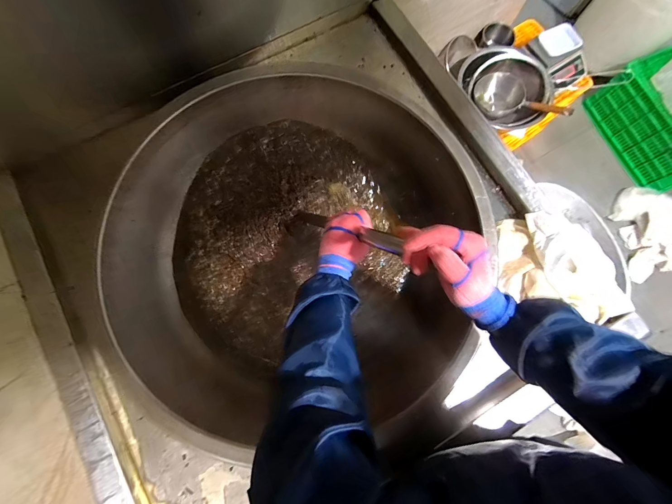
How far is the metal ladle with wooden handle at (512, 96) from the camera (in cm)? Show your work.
Endpoints: (482, 113), (571, 108)
Real span ~ 33.1 cm
Apparent span = sqrt((571 - 482)**2 + (113 - 108)**2) = 89 px
Focal length ~ 290 px
Depth = focal length * real span / apparent span = 290 * 33.1 / 89 = 107.9 cm
